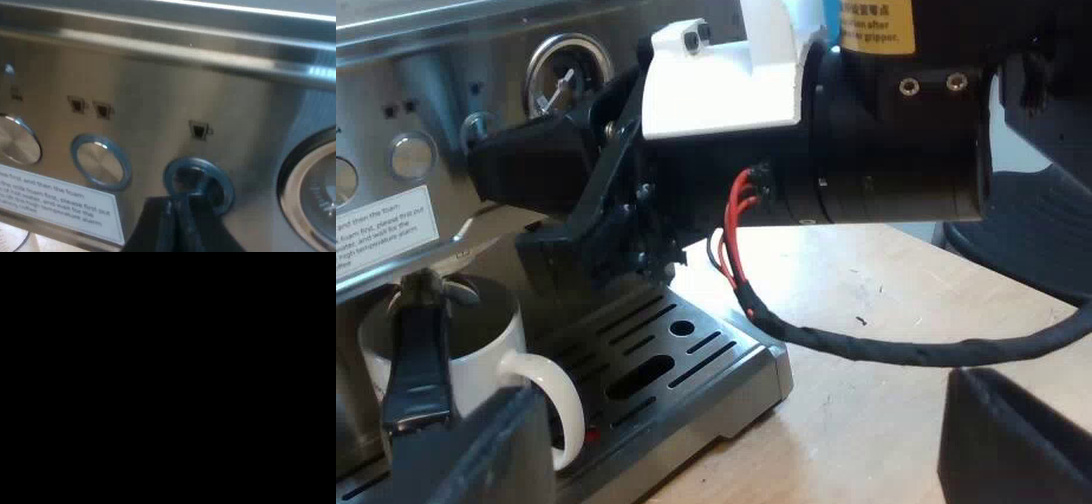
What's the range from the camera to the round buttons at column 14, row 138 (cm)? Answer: Maybe 13.9 cm.
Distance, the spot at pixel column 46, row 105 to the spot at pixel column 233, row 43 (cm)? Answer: I'd say 5.8 cm.
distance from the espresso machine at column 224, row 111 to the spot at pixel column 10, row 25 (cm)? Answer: That's roughly 5.8 cm.
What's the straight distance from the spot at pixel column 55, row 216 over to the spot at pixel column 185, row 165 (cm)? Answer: Close to 6.3 cm.
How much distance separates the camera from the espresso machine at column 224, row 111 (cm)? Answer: Estimated at 10.4 cm.
